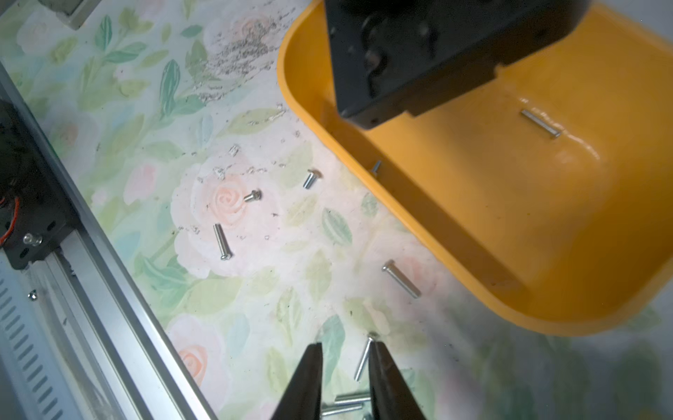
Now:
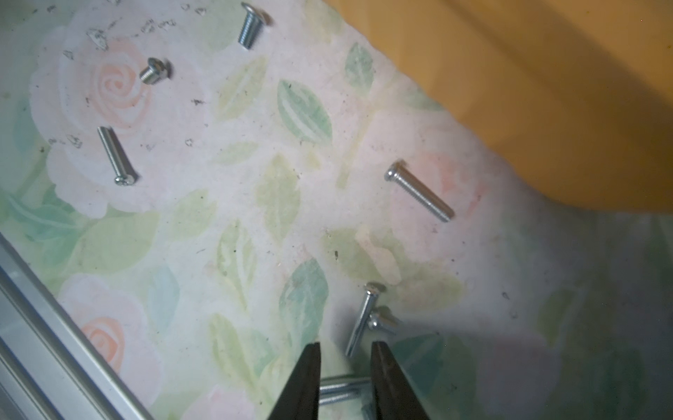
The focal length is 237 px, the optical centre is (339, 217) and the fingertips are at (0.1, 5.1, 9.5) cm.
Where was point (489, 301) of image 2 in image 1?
[442, 349]
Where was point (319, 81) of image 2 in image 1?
[346, 211]
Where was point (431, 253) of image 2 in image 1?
[407, 316]
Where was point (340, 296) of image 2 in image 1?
[352, 340]
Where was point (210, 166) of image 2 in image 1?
[278, 253]
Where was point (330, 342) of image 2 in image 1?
[345, 370]
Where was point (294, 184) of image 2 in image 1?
[328, 268]
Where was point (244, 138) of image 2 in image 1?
[300, 238]
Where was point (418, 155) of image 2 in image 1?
[401, 257]
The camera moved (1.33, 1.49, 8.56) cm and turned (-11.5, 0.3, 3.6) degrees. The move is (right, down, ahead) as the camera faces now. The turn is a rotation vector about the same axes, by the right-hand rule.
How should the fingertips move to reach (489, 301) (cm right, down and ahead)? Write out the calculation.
In image 1: (442, 349)
Lens distortion: small
Corrected for the turn = (442, 349) rotated by (11.5, -0.3, -3.6) degrees = (438, 286)
Parallax in x = 438 - 489 = -51 px
Pixels from centre = 438 - 339 = 99 px
Depth = (focal length · move right - pixels from centre · move ahead) / parallax = (237 · 1.33 - 99 · 8.56) / (-51) = (315.21 - 847.44) / (-51) = -532.23 / (-51) = 10.4 cm
Right of the camera ≈ 6.6 cm
Down from the camera ≈ 3.5 cm
From the fingertips = (right, down, depth) - fingertips = (6.6, 3.5, 10.4) - (0.1, 5.1, 9.5) = (6.5, -1.6, 0.9) cm
If I closed now, would that point be between the fingertips? no
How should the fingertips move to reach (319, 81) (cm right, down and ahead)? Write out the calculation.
In image 1: (346, 211)
Lens distortion: small, but non-square pixels can throw off triangulation
Estimated depth ≈ 11.5 cm
Right of the camera ≈ -1.0 cm
Down from the camera ≈ -6.2 cm
From the fingertips = (right, down, depth) - fingertips = (-1.0, -6.2, 11.5) - (0.1, 5.1, 9.5) = (-1.1, -11.3, 2.0) cm
If I closed now, would that point be between the fingertips? no
